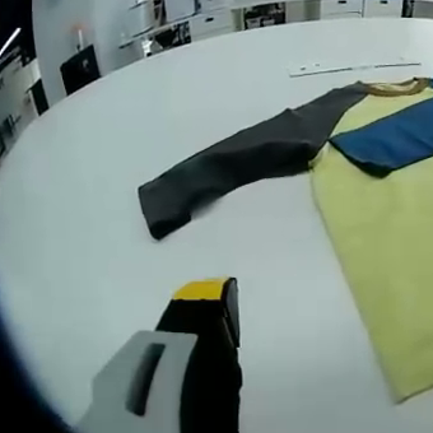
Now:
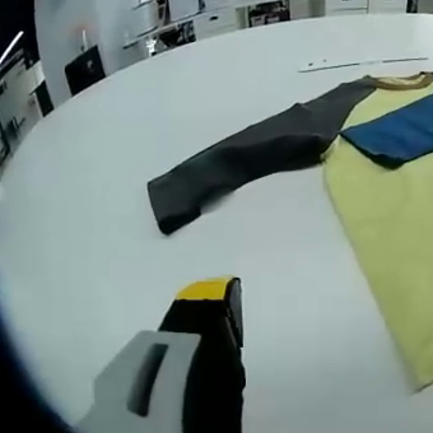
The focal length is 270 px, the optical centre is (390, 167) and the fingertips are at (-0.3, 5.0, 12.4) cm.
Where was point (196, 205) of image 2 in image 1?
[186, 210]
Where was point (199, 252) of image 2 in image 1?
[191, 257]
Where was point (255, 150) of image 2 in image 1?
[244, 156]
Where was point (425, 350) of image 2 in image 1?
[410, 361]
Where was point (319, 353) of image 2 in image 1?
[305, 360]
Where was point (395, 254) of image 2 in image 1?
[381, 263]
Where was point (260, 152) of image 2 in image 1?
[249, 157]
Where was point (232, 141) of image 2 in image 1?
[222, 147]
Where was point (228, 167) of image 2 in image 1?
[218, 172]
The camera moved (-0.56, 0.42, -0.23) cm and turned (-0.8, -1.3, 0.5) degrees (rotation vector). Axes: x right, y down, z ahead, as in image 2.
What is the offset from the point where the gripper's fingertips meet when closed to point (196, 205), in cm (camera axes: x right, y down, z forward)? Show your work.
In image 1: (186, 210)
Lens distortion: too large to triangulate
Depth ≈ 22.1 cm
Right of the camera ≈ -19.8 cm
Down from the camera ≈ 3.9 cm
Offset = (right, down, depth) - fingertips = (-19.8, 3.9, 22.1) - (-0.3, 5.0, 12.4) = (-19.5, -1.1, 9.7) cm
Between the fingers? no
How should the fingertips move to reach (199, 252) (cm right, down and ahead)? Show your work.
In image 1: (191, 257)
Lens distortion: too large to triangulate
Depth ≈ 18.8 cm
Right of the camera ≈ -17.1 cm
Down from the camera ≈ 7.7 cm
Offset = (right, down, depth) - fingertips = (-17.1, 7.7, 18.8) - (-0.3, 5.0, 12.4) = (-16.8, 2.7, 6.4) cm
Between the fingers? no
